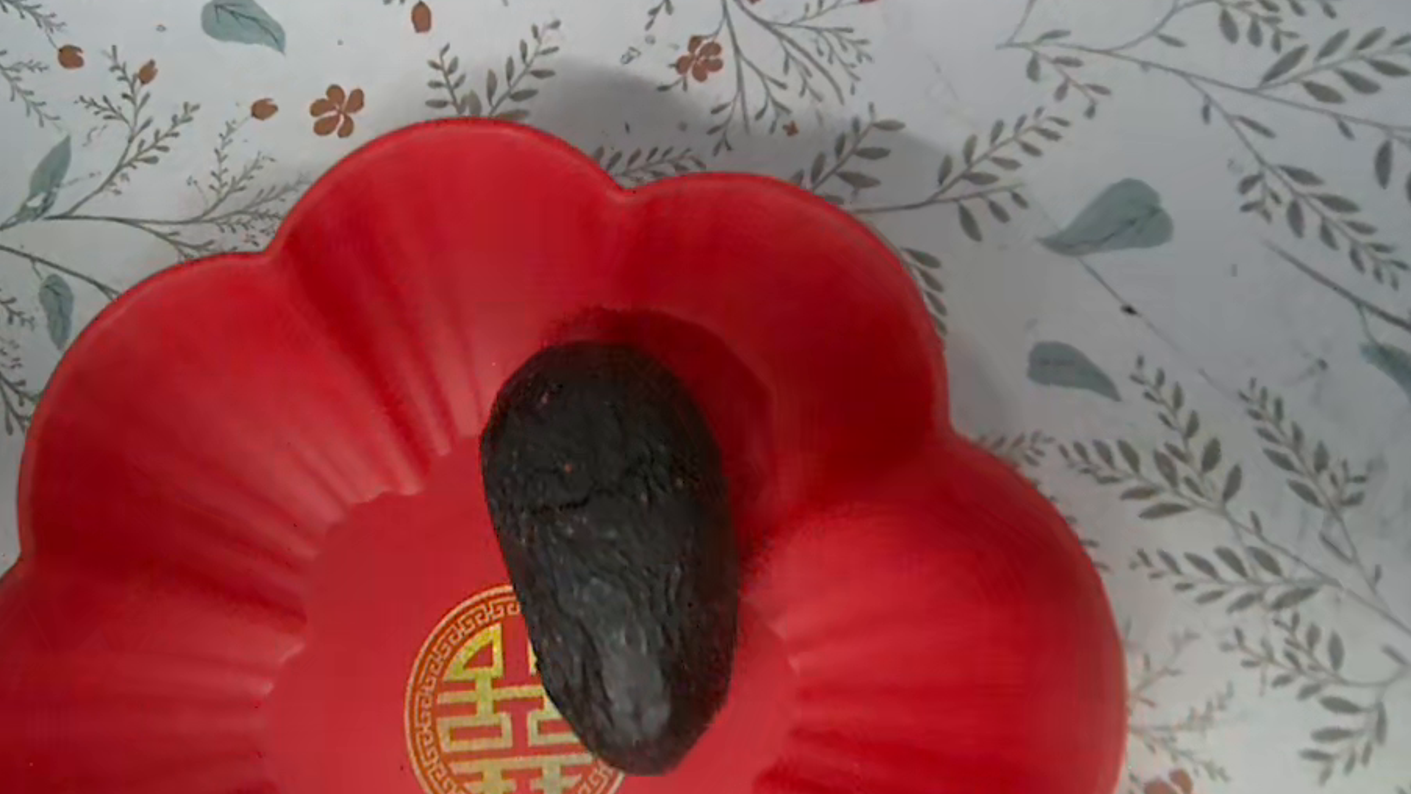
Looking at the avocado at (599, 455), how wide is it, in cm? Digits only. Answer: 4.9
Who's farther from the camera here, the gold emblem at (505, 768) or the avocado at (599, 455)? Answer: gold emblem
